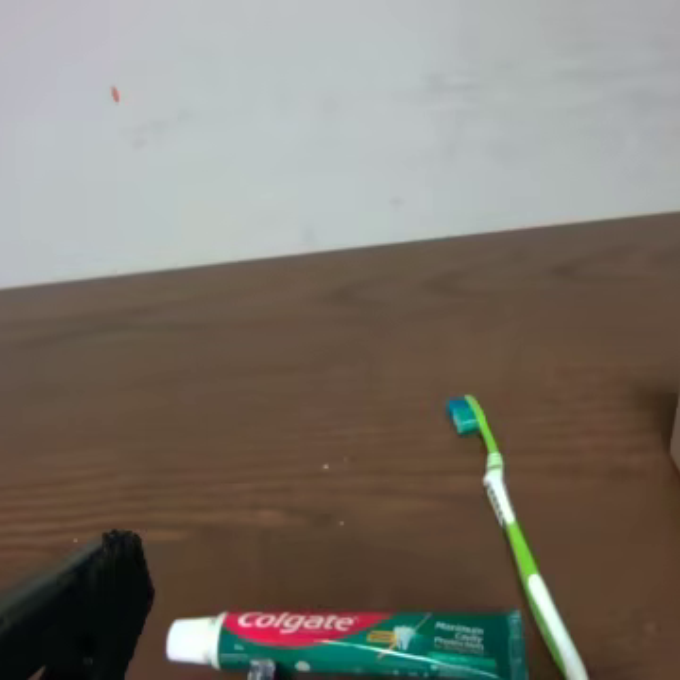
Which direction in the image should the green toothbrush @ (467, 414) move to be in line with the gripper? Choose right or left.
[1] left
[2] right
1
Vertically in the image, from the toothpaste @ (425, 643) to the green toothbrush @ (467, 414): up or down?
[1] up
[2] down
1
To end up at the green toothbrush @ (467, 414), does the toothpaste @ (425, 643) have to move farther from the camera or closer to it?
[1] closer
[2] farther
2
